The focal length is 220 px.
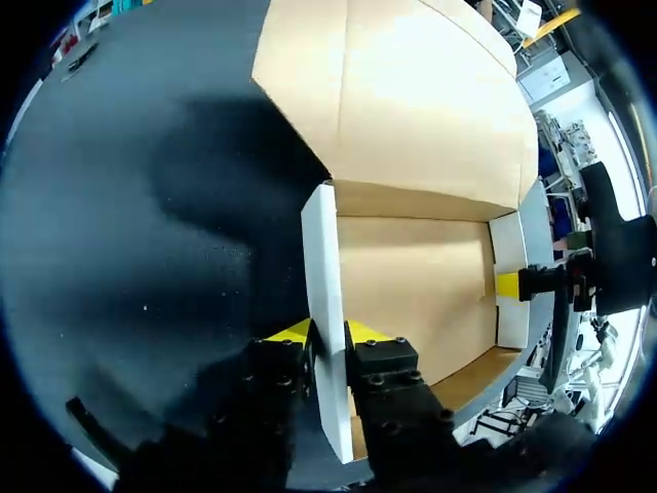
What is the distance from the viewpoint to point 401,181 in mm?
90

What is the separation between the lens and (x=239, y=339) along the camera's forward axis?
9.5cm

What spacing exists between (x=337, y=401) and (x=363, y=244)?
0.283ft

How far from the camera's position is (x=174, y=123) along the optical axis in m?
0.098

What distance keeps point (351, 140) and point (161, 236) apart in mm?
105

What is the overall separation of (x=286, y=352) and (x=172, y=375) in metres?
0.076

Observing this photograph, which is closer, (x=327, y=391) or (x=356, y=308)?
(x=327, y=391)

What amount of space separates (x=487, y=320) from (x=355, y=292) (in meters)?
0.151

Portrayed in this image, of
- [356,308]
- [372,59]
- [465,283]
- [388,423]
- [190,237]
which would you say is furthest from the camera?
[465,283]

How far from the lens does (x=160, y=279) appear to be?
0.085m

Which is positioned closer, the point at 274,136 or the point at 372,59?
the point at 372,59

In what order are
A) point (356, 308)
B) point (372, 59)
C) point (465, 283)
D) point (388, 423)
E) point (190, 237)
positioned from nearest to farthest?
1. point (388, 423)
2. point (372, 59)
3. point (190, 237)
4. point (356, 308)
5. point (465, 283)

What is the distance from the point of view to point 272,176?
116mm

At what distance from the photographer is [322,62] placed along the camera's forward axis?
6.6 centimetres

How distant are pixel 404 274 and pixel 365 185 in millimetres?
72

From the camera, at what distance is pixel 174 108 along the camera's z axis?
9.8 centimetres

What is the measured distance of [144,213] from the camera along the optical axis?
8.6cm

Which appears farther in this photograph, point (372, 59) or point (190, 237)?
point (190, 237)

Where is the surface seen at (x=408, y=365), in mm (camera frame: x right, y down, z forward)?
(29, 46, 67)

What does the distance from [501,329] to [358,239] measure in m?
0.184

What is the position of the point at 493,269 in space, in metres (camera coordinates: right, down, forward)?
(0.164, 0.029, 0.172)

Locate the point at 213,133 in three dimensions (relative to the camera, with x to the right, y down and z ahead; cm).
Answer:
(-7.2, -6.6, 10.7)

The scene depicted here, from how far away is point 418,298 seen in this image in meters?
0.134
